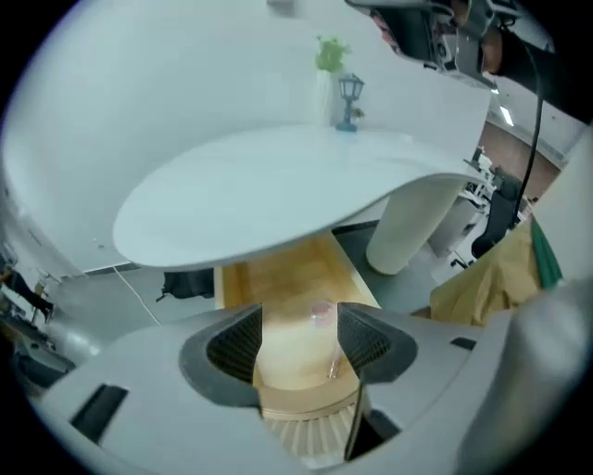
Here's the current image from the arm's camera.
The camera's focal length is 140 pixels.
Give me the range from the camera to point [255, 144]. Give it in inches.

I'd estimate 11.0 in.

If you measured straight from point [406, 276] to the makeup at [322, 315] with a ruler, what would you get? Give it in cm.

Looks like 96.4 cm.

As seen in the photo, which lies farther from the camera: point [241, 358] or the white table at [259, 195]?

The white table at [259, 195] is the more distant one.

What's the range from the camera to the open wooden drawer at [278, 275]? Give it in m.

It's about 0.307 m away.

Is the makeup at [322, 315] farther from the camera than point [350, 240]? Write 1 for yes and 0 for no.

0

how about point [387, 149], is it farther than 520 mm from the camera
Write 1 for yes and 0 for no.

0

